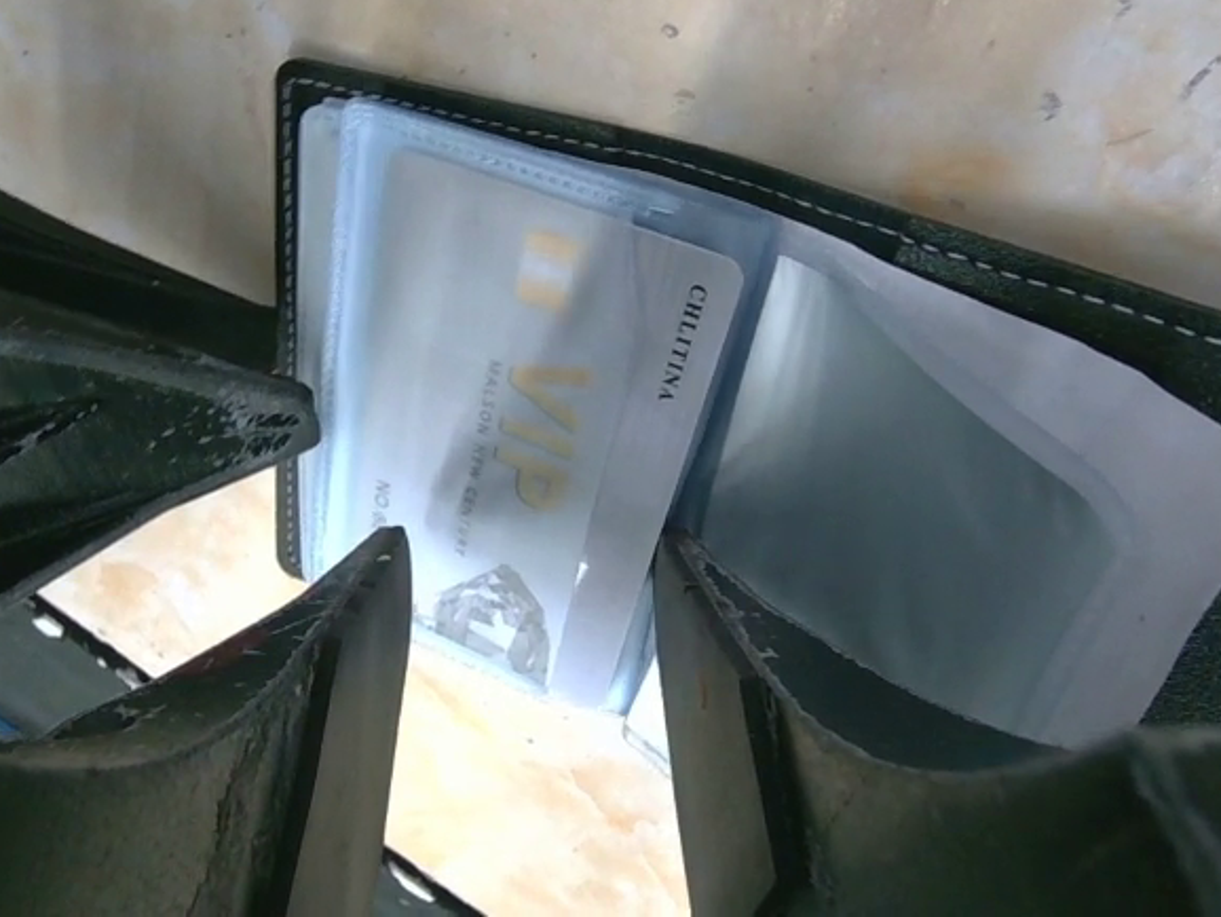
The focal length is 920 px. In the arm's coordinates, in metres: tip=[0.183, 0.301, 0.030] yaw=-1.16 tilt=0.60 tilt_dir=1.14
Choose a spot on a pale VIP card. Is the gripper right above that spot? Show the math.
Pale VIP card: pixel (533, 309)
Going straight down, the gripper lands at: (542, 530)
Offset right in the picture ≈ -0.002 m
Offset up in the picture ≈ 0.038 m
Picture right, in the arm's axes = (cos(yaw), sin(yaw)) = (cos(-1.16), sin(-1.16)) = (0.399, -0.917)
Picture up, in the arm's axes = (-sin(yaw), cos(yaw)) = (0.917, 0.399)
Move = offset right × picture right + offset up × picture up = -0.002 × (0.399, -0.917) + 0.038 × (0.917, 0.399) = (0.034, 0.017) m
Target = tip + move = (0.183, 0.301) + (0.034, 0.017) = (0.217, 0.318) m
Length of the move = √(0.034² + 0.017²) = 0.038 m
Lined up (within 0.02 m)? 0.038 ≥ 0.02, so no
